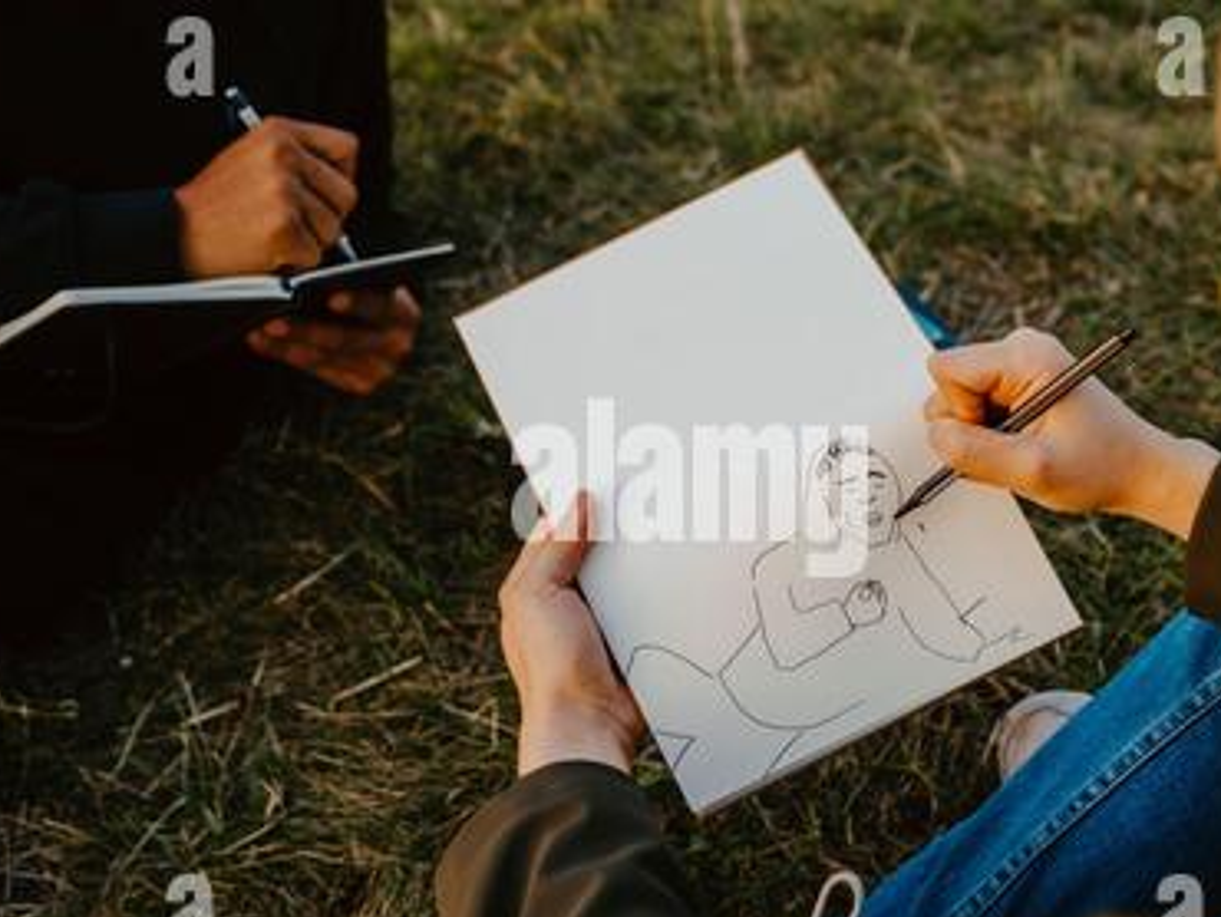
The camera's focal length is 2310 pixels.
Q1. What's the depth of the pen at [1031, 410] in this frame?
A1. 1.16 m

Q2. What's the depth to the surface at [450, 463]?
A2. 1.53 m

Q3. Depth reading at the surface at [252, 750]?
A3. 1.42 m

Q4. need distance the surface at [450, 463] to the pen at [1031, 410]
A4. 0.49 m

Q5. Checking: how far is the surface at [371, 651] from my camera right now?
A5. 1.46 m

